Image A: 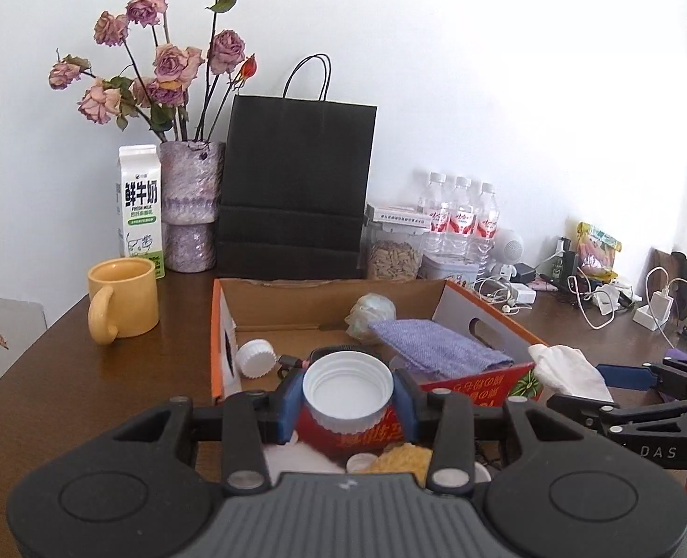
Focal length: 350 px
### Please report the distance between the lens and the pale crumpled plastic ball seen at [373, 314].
410 mm

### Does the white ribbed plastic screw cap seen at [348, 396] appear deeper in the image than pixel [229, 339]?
no

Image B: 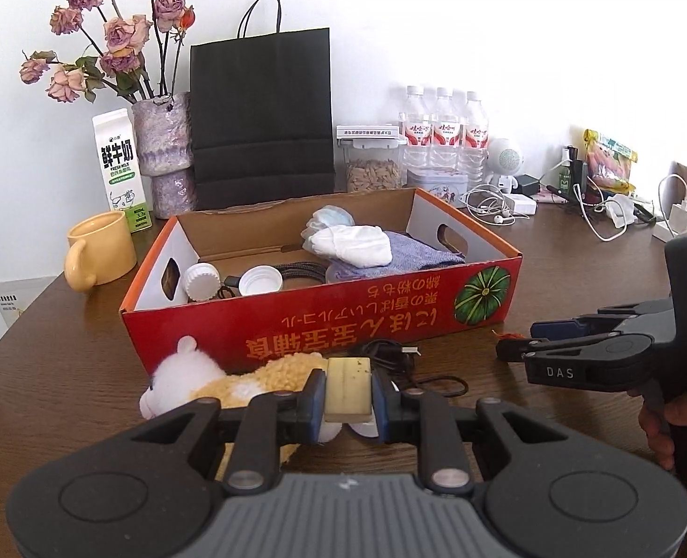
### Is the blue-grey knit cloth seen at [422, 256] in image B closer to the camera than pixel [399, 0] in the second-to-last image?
yes

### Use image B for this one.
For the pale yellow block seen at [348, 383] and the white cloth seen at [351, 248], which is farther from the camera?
the white cloth

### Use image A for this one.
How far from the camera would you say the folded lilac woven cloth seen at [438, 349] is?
332 mm

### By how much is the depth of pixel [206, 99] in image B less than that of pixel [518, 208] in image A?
241 mm

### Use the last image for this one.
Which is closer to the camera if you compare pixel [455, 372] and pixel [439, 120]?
pixel [455, 372]

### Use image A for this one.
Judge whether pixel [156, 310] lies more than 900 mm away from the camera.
no

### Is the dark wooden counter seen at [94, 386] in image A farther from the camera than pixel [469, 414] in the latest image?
yes

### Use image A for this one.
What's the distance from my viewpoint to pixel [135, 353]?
347 mm

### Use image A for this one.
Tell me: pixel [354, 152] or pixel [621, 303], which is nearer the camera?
pixel [354, 152]

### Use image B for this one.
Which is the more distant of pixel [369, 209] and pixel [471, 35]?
pixel [471, 35]

